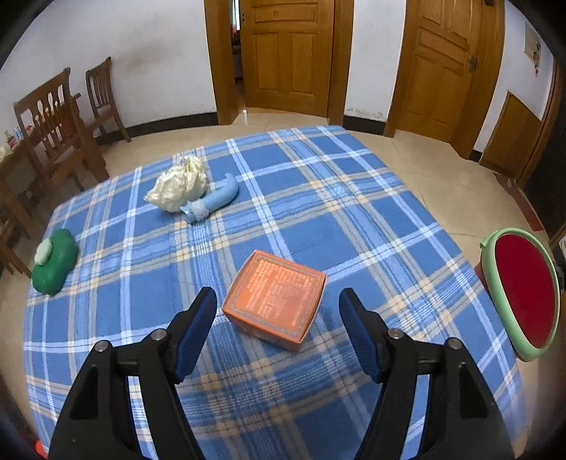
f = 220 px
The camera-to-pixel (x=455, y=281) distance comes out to 6.2 inches.
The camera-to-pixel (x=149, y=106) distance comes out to 54.8 inches.
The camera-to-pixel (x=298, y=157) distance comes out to 10.8 inches.
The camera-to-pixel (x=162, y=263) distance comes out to 7.0 inches.
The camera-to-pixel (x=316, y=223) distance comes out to 8.0 inches.
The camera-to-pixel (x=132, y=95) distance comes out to 50.1 inches.
